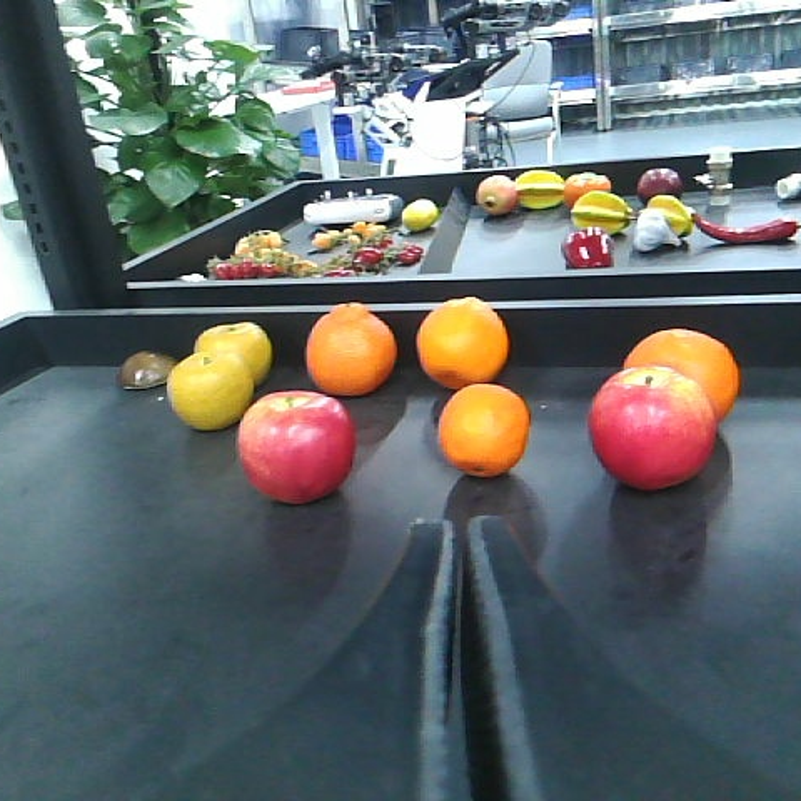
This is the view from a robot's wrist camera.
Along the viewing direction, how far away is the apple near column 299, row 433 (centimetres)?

Relative to the camera, the apple near column 299, row 433 sits at a depth of 64.0 cm.

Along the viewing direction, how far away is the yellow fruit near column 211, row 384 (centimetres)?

Relative to the camera, the yellow fruit near column 211, row 384 sits at a depth of 80.6 cm.

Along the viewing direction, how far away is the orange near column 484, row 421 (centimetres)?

Relative to the camera, the orange near column 484, row 421 sits at a depth of 65.3 cm.

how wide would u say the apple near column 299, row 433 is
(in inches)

The apple near column 299, row 433 is approximately 3.6 in in width.

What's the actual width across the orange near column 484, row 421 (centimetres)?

The physical width of the orange near column 484, row 421 comes out to 7.3 cm.

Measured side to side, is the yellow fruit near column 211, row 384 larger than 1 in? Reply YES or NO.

YES

